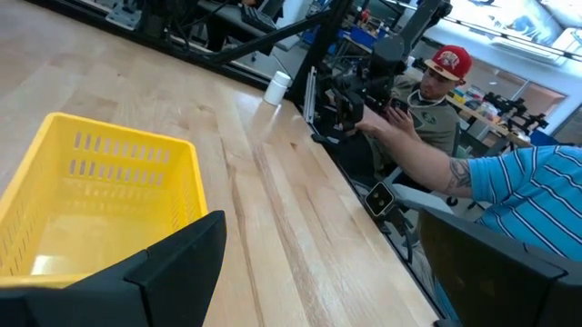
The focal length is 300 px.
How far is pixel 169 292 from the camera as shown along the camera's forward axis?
68 millimetres

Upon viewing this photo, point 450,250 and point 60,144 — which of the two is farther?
point 60,144

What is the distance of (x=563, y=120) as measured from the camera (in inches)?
144.05

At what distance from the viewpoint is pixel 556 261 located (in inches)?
2.51

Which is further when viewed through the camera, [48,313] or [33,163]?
[33,163]

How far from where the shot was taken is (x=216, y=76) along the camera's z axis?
67.1 cm

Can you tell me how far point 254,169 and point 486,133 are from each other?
3.54 metres

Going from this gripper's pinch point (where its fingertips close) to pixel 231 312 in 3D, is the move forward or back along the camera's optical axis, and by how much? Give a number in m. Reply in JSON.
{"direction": "forward", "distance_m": 0.118}

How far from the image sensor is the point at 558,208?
458mm

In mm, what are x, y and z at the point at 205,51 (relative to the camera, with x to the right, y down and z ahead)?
(-208, -275, 697)

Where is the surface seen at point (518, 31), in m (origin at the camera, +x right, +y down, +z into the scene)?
(2.977, -1.791, 3.845)

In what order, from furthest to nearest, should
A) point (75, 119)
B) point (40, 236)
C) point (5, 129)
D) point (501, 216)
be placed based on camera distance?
point (501, 216) → point (5, 129) → point (75, 119) → point (40, 236)

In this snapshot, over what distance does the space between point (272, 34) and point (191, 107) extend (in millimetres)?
323

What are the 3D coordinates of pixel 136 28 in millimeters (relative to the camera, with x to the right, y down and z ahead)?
(-328, -290, 611)

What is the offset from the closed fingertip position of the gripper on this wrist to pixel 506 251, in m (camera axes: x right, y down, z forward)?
(0.040, 0.001, -0.040)

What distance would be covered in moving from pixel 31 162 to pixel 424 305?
0.40 m

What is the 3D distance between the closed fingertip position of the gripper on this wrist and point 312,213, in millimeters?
289

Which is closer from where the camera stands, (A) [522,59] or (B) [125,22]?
(B) [125,22]

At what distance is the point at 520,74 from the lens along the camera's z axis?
387.1cm

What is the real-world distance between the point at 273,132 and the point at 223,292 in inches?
14.40

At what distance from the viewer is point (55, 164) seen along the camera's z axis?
0.760 feet

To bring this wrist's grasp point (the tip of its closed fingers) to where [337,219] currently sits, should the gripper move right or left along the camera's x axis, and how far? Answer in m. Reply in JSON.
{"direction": "right", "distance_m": 0.052}

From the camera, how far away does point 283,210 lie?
1.213 ft

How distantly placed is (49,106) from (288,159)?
0.32m

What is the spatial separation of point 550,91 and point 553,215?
14.638ft

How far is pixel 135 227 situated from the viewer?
9.83 inches

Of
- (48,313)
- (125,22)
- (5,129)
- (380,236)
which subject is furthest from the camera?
(125,22)
